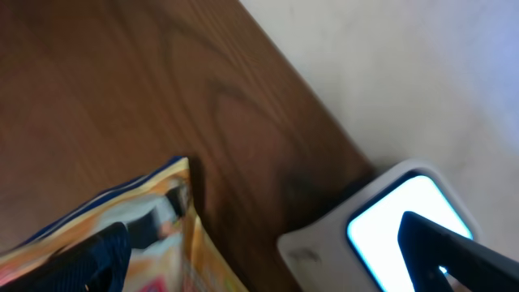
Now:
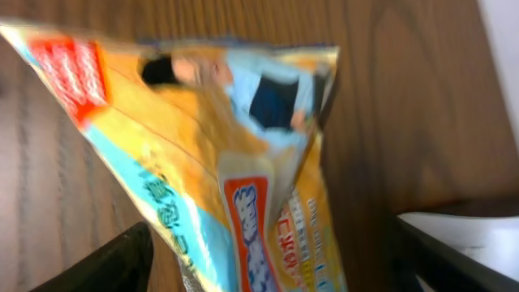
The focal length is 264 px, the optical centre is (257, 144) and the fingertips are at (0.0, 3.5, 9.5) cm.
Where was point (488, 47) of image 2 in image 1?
[301, 85]
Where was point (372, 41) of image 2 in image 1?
[216, 125]
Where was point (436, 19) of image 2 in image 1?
[259, 85]
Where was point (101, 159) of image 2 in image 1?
out of view
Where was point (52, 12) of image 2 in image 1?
out of view
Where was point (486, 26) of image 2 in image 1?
[293, 72]
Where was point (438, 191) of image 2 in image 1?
[306, 202]
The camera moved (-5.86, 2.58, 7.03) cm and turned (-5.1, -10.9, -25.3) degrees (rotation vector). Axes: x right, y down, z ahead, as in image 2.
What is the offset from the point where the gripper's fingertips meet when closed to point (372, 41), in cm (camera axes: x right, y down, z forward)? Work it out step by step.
Same point in image 1: (216, 125)
Lens distortion: small
Corrected for the turn = (216, 125) rotated by (5.1, 10.9, 25.3) degrees = (282, 97)
Shift in x = 282 - 372 = -90 px
Pixels from centre = 282 - 257 = 25 px
Depth = (focal length · move right - pixels from centre · move ahead) / shift = (264 · (-5.86) - 25 · 7.03) / (-90) = (-1547.04 - 175.75) / (-90) = -1722.79 / (-90) = 19.1 cm
Right of the camera ≈ 8.5 cm
Down from the camera ≈ -7.6 cm
Offset = (right, down, depth) - fingertips = (8.5, -7.6, 19.1) - (0.0, 3.5, 9.5) = (8.5, -11.1, 9.6) cm
Between the fingers? no
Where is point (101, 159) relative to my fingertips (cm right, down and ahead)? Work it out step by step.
Same point in image 1: out of view, so can't triangulate
Depth ≈ 12.9 cm
Right of the camera = (x - centre x) · depth / focal length = (101 - 257) · 12.9 / 264 = -7.6 cm
Down from the camera = (y - centre y) · depth / focal length = (159 - 144) · 12.9 / 264 = 0.7 cm
Offset = (right, down, depth) - fingertips = (-7.6, 0.7, 12.9) - (0.0, 3.5, 9.5) = (-7.6, -2.8, 3.4) cm
Between the fingers? no
